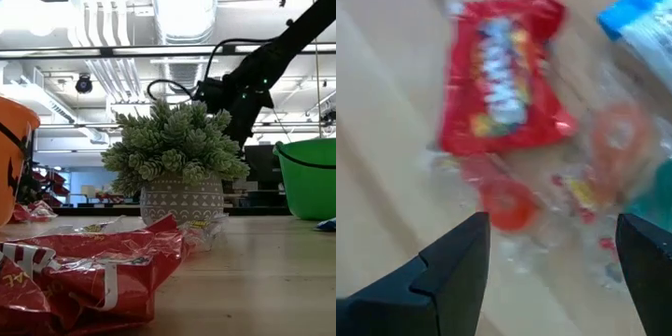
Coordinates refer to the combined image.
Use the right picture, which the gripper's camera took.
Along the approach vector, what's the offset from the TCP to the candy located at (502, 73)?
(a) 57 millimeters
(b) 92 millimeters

a

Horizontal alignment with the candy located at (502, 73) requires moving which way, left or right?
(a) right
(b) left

b

